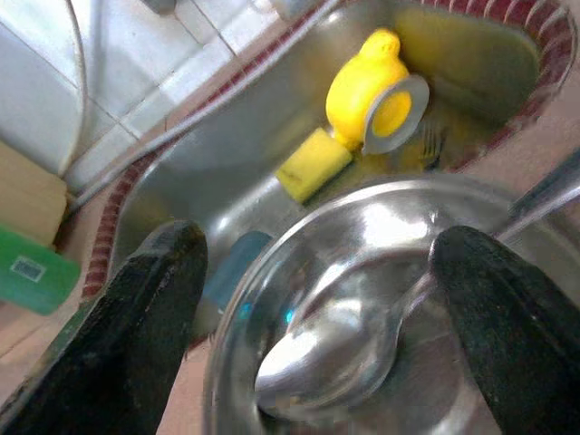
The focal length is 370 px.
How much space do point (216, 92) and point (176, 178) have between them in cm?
11.9

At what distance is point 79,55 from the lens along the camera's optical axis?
1.405 ft

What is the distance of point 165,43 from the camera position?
0.462m

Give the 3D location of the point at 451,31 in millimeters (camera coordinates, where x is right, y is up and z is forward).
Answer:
(122, 143, 280)

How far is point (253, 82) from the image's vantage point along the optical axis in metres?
0.427

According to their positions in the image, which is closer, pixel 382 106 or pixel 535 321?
pixel 535 321

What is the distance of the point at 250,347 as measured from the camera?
0.167m

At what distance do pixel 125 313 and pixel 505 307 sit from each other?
0.228 ft

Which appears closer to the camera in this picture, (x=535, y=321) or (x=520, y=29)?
(x=535, y=321)

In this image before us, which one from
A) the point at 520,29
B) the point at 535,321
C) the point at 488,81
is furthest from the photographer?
the point at 488,81

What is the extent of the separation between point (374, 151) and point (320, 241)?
26.9 cm

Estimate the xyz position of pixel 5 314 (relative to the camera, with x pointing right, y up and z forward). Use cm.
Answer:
(-32.7, -11.0, 41.5)

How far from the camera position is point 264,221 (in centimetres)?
48.9

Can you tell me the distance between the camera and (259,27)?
47.5 cm

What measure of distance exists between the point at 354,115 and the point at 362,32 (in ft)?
0.317

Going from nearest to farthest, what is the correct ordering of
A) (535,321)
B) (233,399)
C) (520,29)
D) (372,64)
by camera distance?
(535,321) < (233,399) < (520,29) < (372,64)

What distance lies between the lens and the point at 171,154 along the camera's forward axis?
45.8cm

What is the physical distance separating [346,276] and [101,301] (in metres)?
0.121

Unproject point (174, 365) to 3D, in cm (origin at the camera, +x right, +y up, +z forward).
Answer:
(-2.5, -3.2, 7.8)

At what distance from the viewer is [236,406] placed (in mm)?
150

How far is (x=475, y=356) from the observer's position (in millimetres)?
80

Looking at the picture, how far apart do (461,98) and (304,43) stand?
0.181 m
